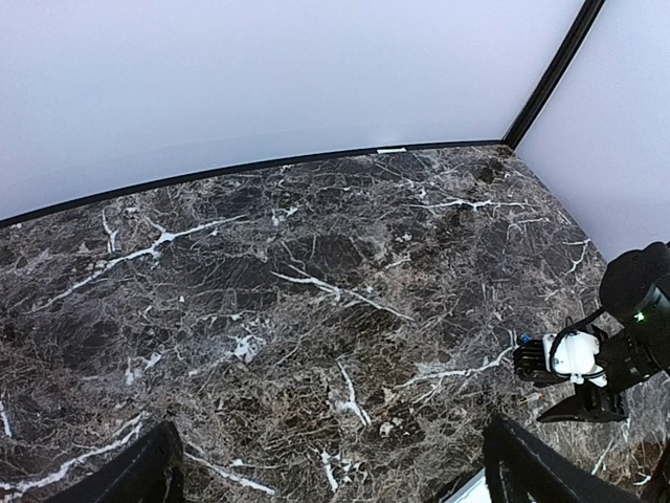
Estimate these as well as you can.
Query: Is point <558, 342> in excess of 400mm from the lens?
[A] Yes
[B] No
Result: B
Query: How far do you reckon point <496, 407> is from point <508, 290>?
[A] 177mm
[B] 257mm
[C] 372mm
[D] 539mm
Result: A
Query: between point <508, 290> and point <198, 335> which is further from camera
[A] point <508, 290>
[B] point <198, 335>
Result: A
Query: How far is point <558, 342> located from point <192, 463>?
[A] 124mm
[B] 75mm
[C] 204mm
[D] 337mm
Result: D
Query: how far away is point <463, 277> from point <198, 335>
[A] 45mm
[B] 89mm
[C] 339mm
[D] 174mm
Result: C
